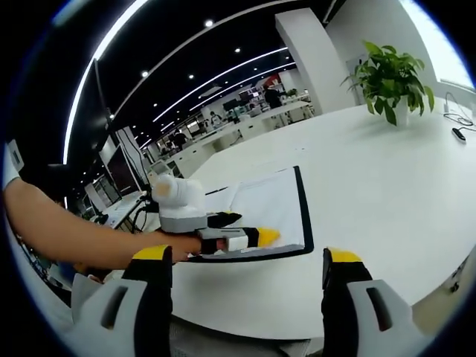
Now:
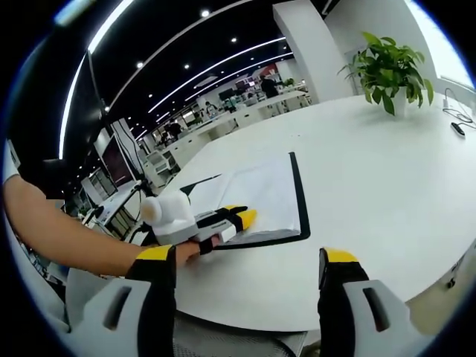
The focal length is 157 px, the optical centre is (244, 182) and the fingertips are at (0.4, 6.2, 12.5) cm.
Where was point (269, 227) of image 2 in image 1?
[275, 242]
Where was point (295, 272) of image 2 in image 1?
[300, 285]
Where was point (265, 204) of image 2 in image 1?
[270, 218]
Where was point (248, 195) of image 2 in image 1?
[254, 209]
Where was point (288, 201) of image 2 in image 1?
[292, 216]
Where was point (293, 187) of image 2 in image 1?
[297, 201]
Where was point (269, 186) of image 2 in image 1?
[274, 200]
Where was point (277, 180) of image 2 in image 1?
[281, 194]
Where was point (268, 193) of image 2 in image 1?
[273, 207]
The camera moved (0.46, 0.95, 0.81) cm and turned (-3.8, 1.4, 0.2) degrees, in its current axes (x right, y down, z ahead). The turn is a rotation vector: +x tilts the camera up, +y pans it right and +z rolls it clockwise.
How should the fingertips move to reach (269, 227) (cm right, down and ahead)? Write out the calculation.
Match in image 1: (275, 242)
Lens distortion: small
Corrected for the turn = (275, 242) rotated by (3.8, -1.4, -0.2) degrees = (271, 230)
Disparity in y = 230 - 227 = 3 px, too small to triangulate
Estimated depth ≈ 25.2 cm
Right of the camera ≈ 4.2 cm
Down from the camera ≈ 7.4 cm
From the fingertips = (right, down, depth) - fingertips = (4.2, 7.4, 25.2) - (0.4, 6.2, 12.5) = (3.8, 1.2, 12.7) cm
Would closing now pinch that exact spot? no
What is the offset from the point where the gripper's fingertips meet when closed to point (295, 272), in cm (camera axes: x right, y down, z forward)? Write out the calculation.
Match in image 1: (300, 285)
Lens distortion: too large to triangulate
Estimated depth ≈ 18.0 cm
Right of the camera ≈ 6.9 cm
Down from the camera ≈ 12.2 cm
From the fingertips = (right, down, depth) - fingertips = (6.9, 12.2, 18.0) - (0.4, 6.2, 12.5) = (6.5, 6.0, 5.5) cm
Would closing now pinch that exact spot? no
